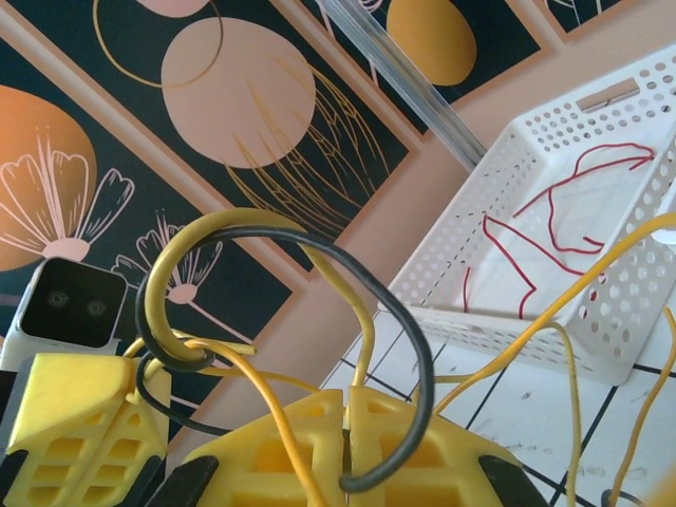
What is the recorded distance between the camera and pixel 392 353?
0.551 m

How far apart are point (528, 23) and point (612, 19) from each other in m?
0.104

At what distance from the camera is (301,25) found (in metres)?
0.730

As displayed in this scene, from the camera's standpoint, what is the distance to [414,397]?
0.448m

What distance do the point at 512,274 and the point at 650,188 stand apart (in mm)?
192

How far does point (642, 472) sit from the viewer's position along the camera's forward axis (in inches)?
9.60

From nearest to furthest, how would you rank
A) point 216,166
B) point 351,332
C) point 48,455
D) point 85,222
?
1. point 48,455
2. point 85,222
3. point 216,166
4. point 351,332

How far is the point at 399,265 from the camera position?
77.5cm

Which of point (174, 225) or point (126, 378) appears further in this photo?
point (174, 225)

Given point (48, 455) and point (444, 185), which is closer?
point (48, 455)

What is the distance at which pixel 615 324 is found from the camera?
0.283 metres

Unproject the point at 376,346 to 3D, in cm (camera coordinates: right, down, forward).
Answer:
(5.6, 12.7, 59.7)

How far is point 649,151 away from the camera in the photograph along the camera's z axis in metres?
0.429

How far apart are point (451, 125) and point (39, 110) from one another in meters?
0.682

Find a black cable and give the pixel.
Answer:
[417,349]

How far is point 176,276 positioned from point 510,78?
2.009ft

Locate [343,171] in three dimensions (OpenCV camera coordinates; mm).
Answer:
(11, -155, 751)

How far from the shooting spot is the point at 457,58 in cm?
69.5

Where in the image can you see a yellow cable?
[368,343]
